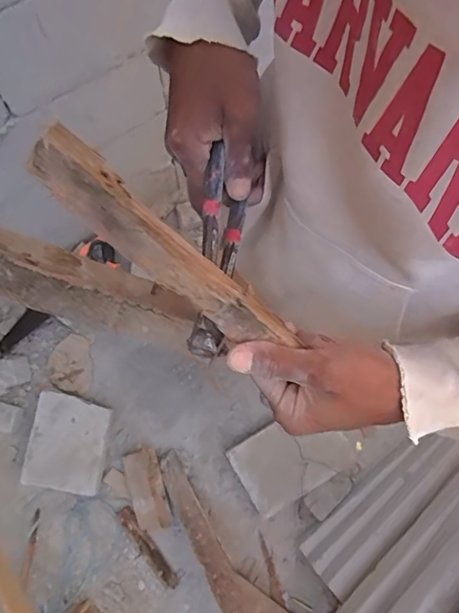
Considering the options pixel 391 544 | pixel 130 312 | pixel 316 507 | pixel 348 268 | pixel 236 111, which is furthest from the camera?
pixel 316 507

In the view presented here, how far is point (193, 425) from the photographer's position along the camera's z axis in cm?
140.3

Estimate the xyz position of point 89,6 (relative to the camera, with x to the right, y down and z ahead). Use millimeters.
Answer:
(-225, -481, 769)

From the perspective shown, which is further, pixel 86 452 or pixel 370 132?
pixel 86 452

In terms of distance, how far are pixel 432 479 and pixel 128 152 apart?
102.2 cm

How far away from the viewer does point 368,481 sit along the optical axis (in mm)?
1284

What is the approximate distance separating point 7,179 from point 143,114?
326mm

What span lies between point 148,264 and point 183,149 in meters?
0.106

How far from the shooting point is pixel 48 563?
1.286 metres

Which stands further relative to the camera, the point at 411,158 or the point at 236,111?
the point at 236,111

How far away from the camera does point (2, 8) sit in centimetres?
69.1

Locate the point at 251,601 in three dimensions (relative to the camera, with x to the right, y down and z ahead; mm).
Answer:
(59, 777, 1264)

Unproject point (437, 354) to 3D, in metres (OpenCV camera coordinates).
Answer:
(0.151, 0.035, 0.347)

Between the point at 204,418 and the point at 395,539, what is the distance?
1.946 ft

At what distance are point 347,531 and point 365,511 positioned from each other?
67mm

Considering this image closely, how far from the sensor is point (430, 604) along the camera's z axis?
2.689 feet

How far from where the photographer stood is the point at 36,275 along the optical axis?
0.435 m

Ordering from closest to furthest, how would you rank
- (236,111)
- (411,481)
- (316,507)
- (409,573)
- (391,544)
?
(236,111)
(409,573)
(391,544)
(411,481)
(316,507)

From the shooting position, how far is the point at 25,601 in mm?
1232

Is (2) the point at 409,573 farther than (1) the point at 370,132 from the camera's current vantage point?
Yes

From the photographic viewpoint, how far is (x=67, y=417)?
50.02 inches

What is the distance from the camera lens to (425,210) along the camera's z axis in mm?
277

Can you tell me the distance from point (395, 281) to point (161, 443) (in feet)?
3.715
